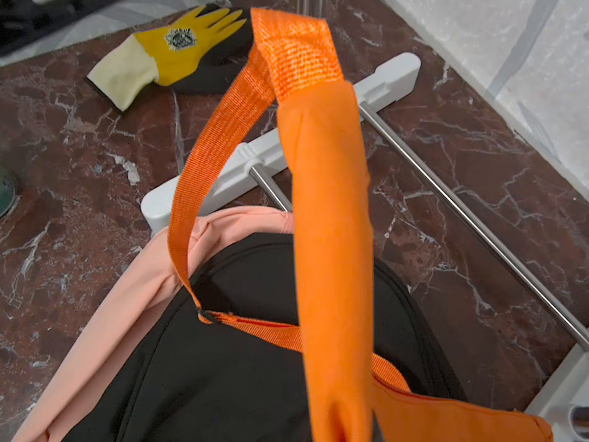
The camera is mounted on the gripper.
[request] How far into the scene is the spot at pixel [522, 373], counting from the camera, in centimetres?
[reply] approximately 35.2 cm
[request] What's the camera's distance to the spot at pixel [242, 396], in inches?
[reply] approximately 11.8 in
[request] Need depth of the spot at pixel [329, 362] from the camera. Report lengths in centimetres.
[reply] approximately 7.6 cm
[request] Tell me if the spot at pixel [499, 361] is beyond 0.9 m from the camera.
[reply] no
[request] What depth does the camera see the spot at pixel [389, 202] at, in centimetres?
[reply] approximately 43.4 cm
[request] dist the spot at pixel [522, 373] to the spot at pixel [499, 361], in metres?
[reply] approximately 0.025 m
